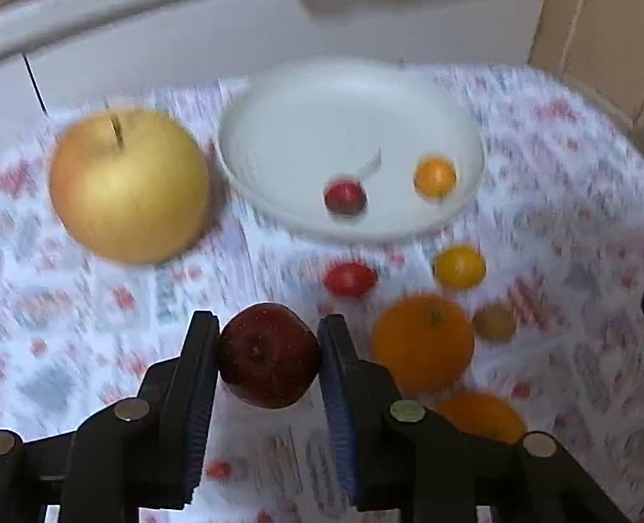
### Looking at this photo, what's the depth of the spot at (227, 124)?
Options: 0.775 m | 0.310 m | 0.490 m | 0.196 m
0.310 m

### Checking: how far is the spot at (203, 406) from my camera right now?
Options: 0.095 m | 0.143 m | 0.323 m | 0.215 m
0.095 m

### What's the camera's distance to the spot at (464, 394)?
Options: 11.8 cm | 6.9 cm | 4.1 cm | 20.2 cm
20.2 cm

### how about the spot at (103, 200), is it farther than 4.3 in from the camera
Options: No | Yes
Yes

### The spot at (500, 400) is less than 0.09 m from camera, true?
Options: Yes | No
No

